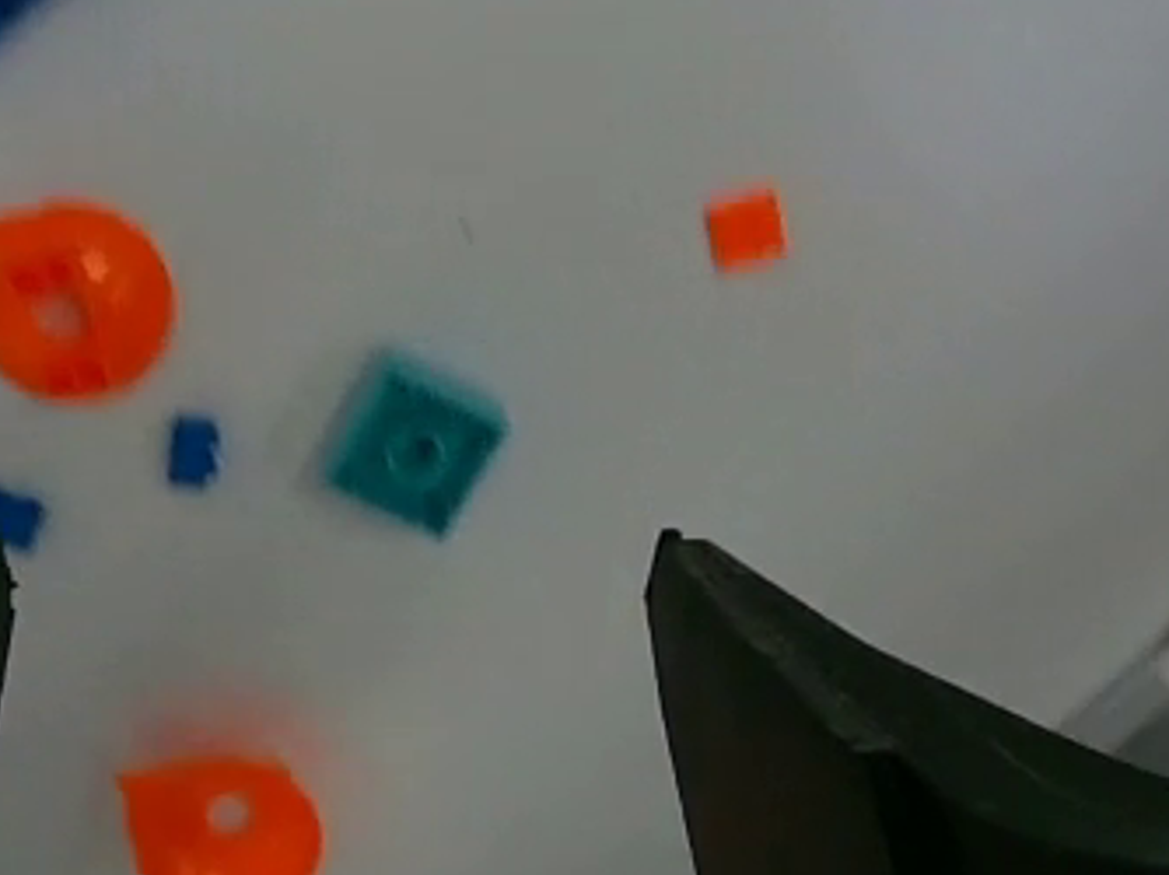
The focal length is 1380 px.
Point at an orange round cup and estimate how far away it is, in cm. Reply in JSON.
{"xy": [222, 827], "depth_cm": 34.8}
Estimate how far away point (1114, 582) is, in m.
0.351
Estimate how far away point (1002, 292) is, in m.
0.325
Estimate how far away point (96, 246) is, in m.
0.305
